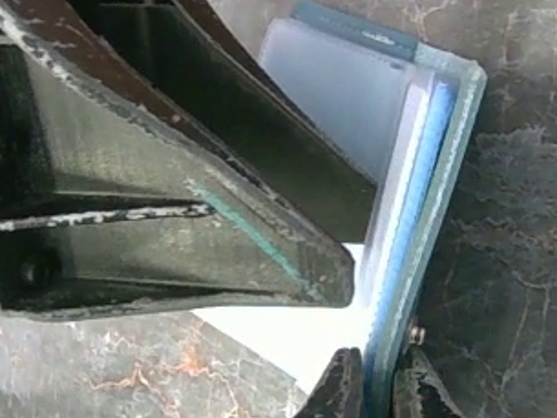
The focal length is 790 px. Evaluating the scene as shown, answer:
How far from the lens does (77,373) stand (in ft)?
1.264

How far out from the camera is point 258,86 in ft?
0.663

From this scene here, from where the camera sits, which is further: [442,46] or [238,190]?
[442,46]

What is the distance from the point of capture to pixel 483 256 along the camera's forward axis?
0.183 metres

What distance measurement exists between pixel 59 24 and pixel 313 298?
2.97 inches

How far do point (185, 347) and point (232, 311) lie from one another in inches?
1.47

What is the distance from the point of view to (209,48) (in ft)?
0.663

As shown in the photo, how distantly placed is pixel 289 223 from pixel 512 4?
0.248ft

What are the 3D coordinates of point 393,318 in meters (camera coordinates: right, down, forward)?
(0.020, 0.019, 0.131)

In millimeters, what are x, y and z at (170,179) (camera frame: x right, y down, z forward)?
(-22, -6, 174)

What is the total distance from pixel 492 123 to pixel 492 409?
0.068 meters

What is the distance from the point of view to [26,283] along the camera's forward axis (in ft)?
0.623

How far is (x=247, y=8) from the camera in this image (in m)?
0.290

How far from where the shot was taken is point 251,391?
0.260m

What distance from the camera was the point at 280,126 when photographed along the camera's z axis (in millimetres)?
203

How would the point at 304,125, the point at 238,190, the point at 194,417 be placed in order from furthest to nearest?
the point at 194,417 > the point at 304,125 > the point at 238,190

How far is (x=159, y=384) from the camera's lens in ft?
1.026

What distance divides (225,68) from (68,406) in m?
0.244

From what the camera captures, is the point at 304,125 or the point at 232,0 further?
the point at 232,0

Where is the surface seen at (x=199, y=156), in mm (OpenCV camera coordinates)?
(-15, -11, 168)

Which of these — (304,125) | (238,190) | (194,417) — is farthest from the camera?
(194,417)

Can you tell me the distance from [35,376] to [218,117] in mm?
276

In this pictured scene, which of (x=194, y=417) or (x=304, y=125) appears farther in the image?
(x=194, y=417)
